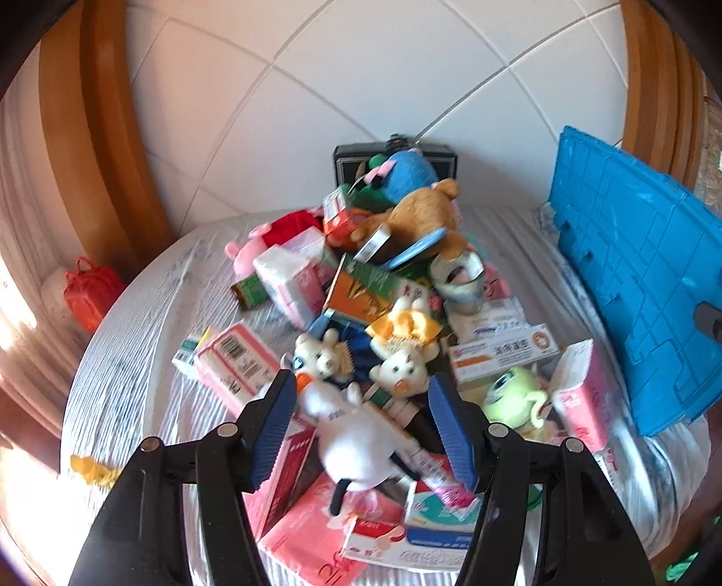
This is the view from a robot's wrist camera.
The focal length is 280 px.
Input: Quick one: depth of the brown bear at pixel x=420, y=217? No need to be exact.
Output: 39 cm
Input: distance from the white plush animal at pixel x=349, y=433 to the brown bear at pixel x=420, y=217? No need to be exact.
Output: 31 cm
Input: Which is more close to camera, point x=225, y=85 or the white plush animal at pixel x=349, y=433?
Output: the white plush animal at pixel x=349, y=433
